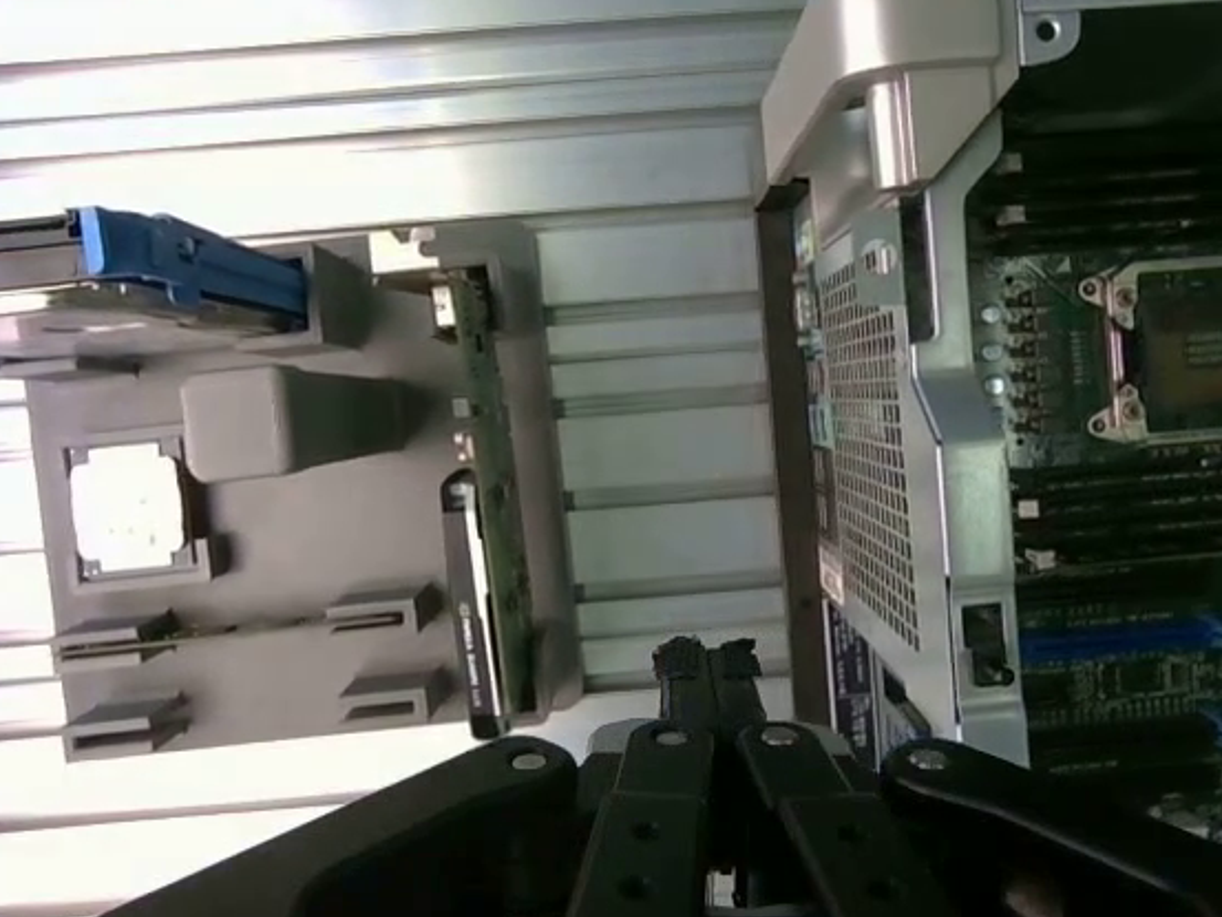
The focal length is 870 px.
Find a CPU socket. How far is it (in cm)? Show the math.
Location: (1207, 332)
Endpoints: (1195, 260), (1207, 441)
Apparent size = √((1207 - 1195)² + (441 - 260)²) = 181 px
Physical size ≈ 7.5 cm
Depth = focal length × physical size / apparent size = 870 × 7.5 / 181 = 36.0 cm
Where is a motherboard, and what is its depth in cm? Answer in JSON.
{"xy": [1170, 277], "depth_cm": 35.4}
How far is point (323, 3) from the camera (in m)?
0.37
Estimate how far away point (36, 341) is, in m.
0.28
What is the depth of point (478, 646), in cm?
29.1
